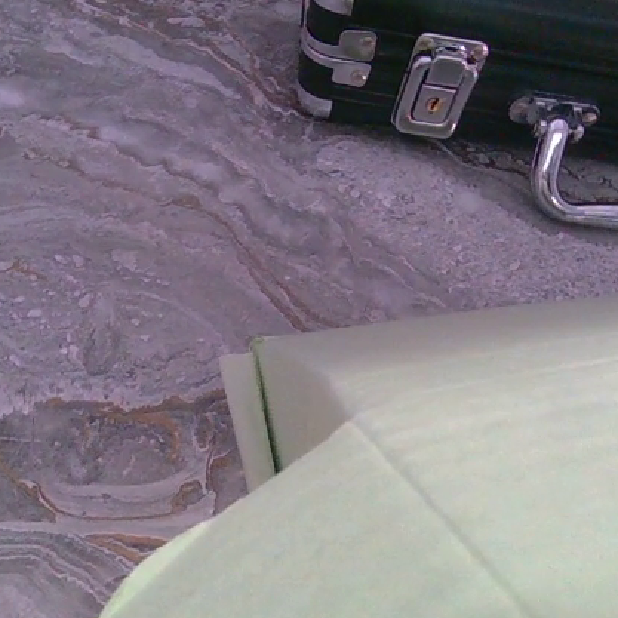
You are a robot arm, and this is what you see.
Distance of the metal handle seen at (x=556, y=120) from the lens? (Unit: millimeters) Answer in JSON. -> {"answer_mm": 222}
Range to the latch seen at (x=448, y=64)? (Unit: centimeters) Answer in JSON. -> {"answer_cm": 20.8}
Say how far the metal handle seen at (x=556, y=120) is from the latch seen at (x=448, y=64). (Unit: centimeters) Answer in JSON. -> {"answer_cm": 5.0}
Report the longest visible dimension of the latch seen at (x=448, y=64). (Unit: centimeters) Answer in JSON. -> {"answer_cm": 3.7}
